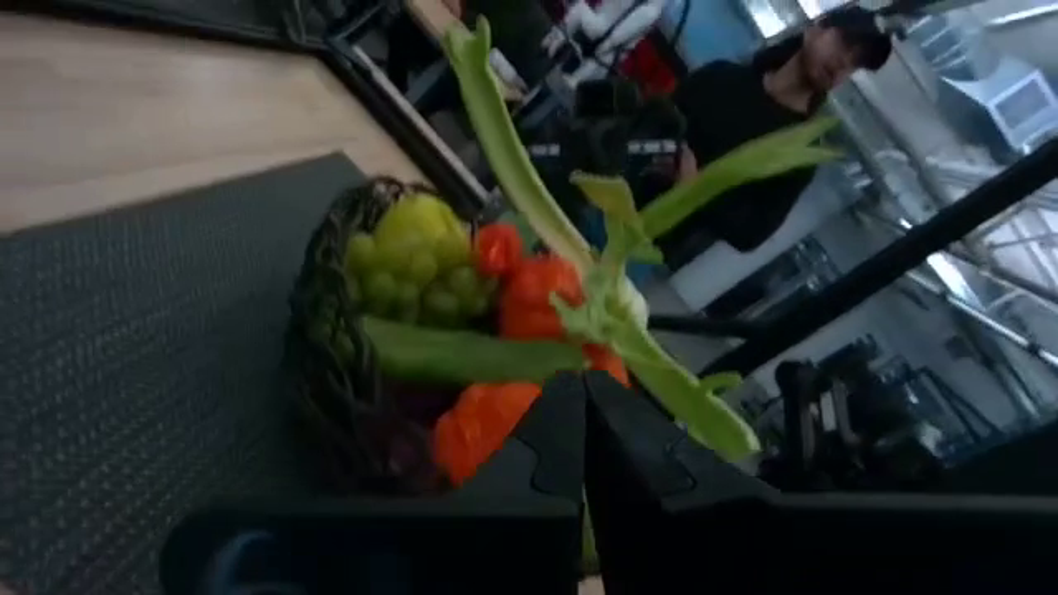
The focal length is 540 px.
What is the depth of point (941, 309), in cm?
482.4
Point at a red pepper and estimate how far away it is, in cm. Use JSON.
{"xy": [498, 242], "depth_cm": 38.0}
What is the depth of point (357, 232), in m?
0.319
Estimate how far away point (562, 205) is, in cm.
72.4
